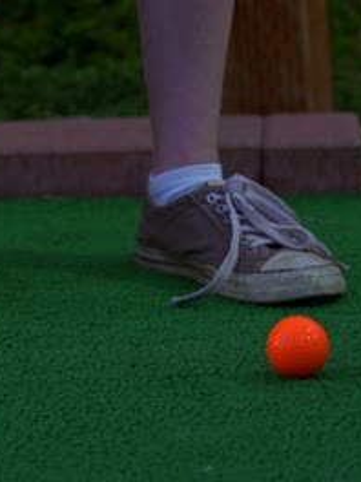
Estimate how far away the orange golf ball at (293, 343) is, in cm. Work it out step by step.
Edge pixels: (265, 346), (330, 346)
Actual size ≈ 7.5 cm
Apparent size = 330 - 265 = 65 px
Focal length ≈ 1600 px
Distance from the camera = focal length · actual size / apparent size = 1600 · 7.5 / 65 = 184.6 cm
